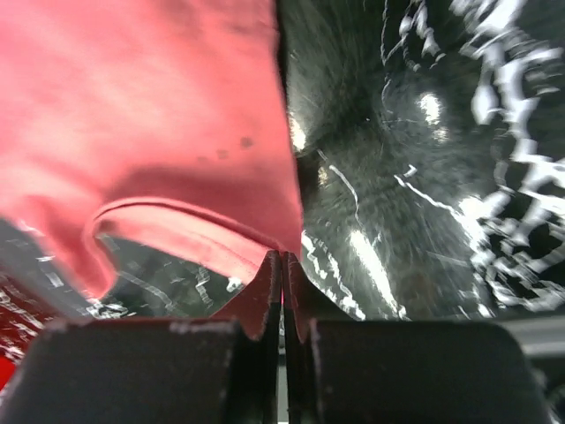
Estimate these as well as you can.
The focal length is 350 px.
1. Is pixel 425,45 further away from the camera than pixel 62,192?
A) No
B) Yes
A)
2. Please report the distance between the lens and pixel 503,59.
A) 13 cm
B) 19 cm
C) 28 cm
A)
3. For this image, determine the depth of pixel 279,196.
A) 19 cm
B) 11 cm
A)
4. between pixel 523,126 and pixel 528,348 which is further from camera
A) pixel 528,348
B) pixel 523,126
A)
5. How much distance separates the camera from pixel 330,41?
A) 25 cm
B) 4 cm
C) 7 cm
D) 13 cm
D)
